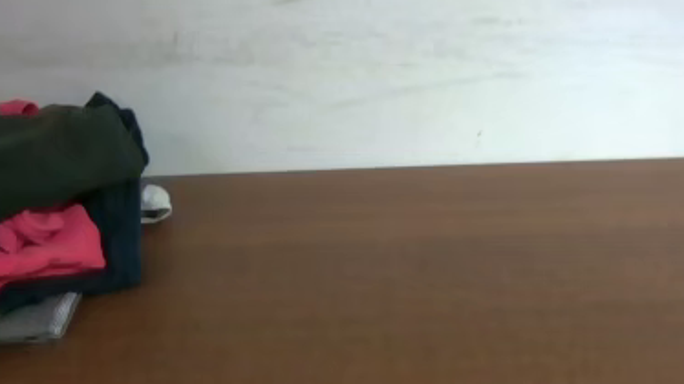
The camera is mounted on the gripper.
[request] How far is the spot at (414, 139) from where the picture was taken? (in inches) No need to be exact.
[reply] It's about 24 in away.
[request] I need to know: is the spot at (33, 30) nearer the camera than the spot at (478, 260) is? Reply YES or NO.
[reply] NO
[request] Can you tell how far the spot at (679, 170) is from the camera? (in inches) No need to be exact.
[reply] It's 23 in away.
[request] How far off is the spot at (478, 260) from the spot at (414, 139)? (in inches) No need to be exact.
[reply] They're about 8 in apart.
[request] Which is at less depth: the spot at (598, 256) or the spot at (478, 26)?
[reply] The spot at (598, 256), by the look of it.
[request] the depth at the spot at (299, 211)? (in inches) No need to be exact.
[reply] I'd say 22 in.
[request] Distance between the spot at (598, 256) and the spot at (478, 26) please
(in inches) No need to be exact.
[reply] 10 in or so.
